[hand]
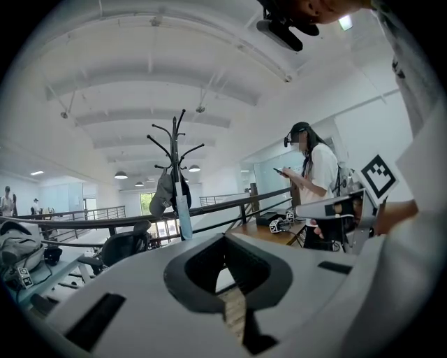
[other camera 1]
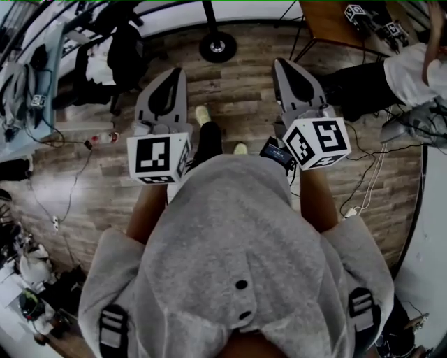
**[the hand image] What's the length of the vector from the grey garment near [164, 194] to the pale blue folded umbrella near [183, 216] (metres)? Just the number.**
0.17

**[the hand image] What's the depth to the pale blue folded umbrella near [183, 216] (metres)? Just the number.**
0.55

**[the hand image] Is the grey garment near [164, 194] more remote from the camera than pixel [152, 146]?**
No.

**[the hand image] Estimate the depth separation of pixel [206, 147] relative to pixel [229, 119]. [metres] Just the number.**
1.52

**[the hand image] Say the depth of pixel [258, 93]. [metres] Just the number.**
2.43

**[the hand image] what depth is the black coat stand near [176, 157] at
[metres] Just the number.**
0.65

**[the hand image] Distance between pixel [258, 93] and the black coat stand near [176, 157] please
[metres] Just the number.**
3.20

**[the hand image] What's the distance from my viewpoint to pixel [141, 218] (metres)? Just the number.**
0.76

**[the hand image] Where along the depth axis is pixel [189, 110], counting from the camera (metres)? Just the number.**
2.97

